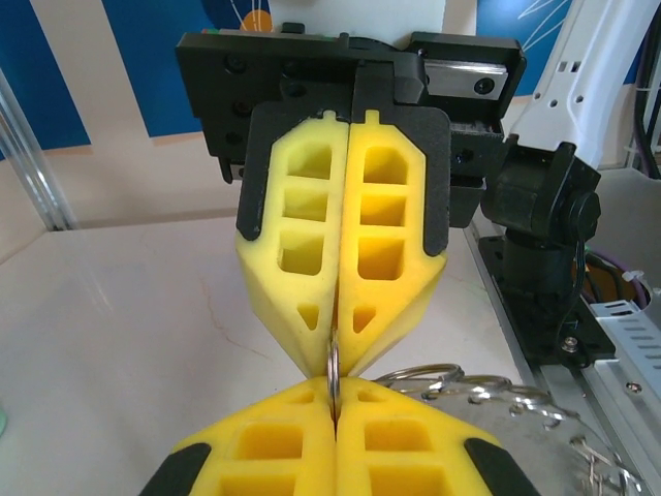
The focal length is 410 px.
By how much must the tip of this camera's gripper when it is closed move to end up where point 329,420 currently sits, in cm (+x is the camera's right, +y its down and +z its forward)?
(-0.2, -0.4, -2.2)

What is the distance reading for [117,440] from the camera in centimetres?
32.5

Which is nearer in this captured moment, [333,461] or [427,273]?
[333,461]

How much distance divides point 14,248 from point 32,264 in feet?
0.41

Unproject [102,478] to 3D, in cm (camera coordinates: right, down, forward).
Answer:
(-16.9, 17.1, 29.7)

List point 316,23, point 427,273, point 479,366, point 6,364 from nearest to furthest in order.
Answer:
point 427,273 < point 316,23 < point 479,366 < point 6,364

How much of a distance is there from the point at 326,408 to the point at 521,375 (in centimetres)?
30.7

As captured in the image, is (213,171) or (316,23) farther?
(213,171)

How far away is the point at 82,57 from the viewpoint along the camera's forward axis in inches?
25.30

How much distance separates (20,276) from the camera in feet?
1.94

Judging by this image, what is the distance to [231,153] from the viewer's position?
0.471 feet

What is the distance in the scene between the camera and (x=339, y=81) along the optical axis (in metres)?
0.12

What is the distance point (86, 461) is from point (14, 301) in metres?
0.33

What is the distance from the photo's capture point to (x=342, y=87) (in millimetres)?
114

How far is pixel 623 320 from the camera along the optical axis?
1.188 ft

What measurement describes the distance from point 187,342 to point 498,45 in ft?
1.28

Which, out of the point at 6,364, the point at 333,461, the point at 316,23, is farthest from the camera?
the point at 6,364

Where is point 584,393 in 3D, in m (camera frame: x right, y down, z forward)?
(0.194, 0.112, 0.308)

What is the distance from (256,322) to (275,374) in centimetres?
7.9

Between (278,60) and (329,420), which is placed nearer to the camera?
(329,420)

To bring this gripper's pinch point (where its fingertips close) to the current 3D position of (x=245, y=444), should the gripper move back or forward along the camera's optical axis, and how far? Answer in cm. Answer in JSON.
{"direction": "back", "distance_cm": 2.6}

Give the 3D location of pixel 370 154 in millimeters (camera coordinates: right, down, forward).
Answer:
(10, -23, 102)

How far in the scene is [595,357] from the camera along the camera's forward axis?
327mm

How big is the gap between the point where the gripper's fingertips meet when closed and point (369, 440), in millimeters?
23

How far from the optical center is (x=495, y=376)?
1.040 feet

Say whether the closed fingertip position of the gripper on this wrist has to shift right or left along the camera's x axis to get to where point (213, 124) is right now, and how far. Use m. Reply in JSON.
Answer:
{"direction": "left", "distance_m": 0.040}
